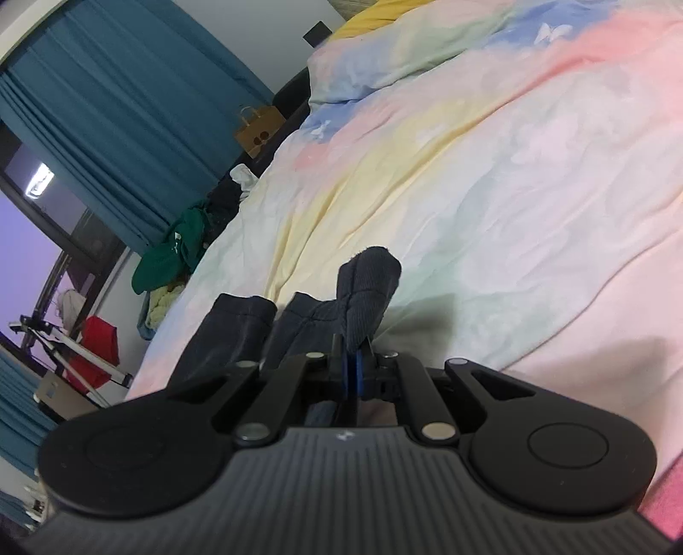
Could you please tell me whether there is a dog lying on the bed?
No, there is no dog lying on the bed.
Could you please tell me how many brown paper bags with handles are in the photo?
There is one brown paper bag with handles.
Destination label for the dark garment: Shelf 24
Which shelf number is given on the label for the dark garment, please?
Shelf 24
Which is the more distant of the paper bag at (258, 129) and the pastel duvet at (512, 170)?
the paper bag
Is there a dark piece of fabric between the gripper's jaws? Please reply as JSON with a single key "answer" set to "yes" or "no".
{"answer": "yes"}
